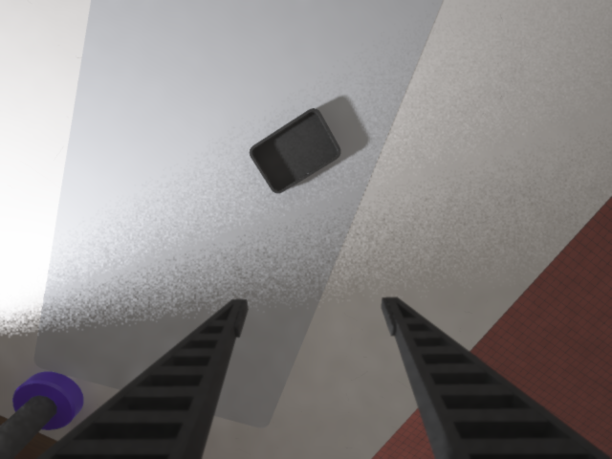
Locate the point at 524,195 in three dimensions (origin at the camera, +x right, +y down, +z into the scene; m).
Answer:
(0.287, -0.045, 0.379)

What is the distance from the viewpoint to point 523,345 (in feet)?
4.457

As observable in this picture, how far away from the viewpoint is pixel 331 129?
355mm

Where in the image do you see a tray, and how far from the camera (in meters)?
(295, 151), 0.358 meters

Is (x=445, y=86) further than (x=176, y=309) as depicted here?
No

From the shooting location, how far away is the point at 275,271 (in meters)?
0.399

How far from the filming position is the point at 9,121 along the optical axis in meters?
0.348

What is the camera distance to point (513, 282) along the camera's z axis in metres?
0.409

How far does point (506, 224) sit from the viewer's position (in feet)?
1.272

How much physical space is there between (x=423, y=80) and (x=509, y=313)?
1370mm

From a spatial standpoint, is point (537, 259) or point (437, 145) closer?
point (437, 145)

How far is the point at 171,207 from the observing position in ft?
1.233

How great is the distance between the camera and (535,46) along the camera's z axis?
33.6 cm

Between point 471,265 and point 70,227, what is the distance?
21.45 inches

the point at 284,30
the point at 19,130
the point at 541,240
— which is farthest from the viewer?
the point at 541,240

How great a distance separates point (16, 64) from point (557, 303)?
1842 millimetres

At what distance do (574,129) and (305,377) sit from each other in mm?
493

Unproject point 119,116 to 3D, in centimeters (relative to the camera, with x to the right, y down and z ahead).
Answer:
(-22.5, -13.7, 34.8)
